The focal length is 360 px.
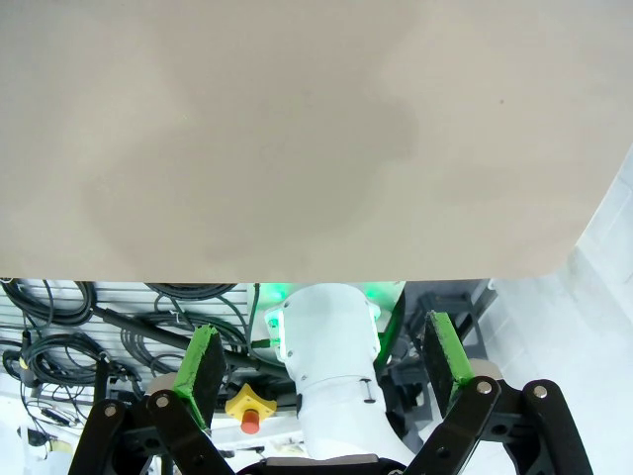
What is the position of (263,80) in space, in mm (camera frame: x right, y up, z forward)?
(-25, 96, 194)

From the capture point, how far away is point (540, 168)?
226 mm

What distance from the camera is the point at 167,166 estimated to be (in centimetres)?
22.7

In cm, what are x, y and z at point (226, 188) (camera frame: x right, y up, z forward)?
(-5.5, 3.9, 23.9)

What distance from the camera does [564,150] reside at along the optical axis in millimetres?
215

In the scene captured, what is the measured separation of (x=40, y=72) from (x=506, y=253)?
389 mm

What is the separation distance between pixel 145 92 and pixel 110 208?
0.099 metres

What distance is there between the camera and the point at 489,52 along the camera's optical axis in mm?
177

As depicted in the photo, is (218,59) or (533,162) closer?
(218,59)

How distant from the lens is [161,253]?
0.276 m

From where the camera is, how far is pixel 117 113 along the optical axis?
20.1 cm

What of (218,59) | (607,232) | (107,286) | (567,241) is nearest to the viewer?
(218,59)

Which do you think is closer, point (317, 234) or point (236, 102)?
point (236, 102)

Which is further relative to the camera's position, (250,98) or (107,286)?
(107,286)

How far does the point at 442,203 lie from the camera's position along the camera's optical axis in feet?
0.810

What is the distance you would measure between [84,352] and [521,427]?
2.346ft

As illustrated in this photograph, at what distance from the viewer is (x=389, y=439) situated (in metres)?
0.408

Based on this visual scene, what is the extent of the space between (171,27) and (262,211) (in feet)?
0.452

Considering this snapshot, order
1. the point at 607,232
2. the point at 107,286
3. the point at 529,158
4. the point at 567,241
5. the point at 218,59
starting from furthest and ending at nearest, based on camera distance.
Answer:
1. the point at 607,232
2. the point at 107,286
3. the point at 567,241
4. the point at 529,158
5. the point at 218,59

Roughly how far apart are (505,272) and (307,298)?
28.5cm

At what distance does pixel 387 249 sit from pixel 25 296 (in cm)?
63.1

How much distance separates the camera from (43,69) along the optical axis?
0.571 feet

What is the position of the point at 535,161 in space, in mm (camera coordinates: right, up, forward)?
(167, 62, 222)
